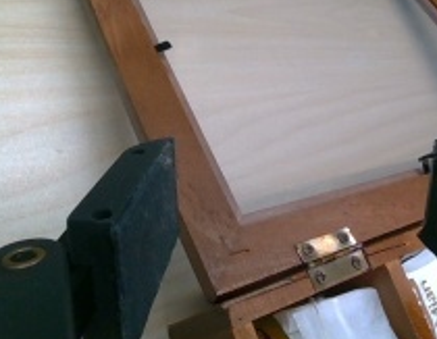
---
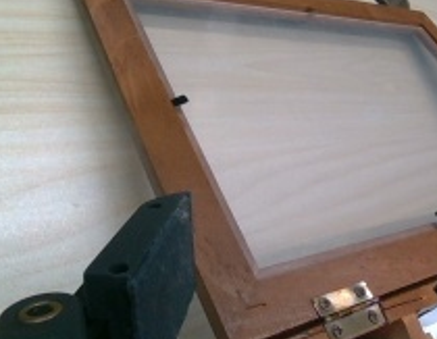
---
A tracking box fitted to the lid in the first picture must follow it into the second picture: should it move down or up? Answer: down
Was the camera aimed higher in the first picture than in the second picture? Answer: no
